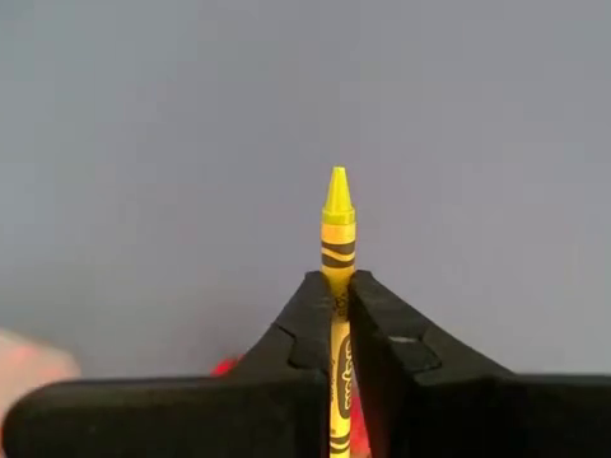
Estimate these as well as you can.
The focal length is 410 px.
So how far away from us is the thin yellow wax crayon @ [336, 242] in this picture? 9.7 centimetres.
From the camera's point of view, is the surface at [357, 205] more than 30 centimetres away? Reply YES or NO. NO.
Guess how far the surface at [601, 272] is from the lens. 22.0 centimetres.
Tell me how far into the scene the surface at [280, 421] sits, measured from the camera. 3.5 centimetres.
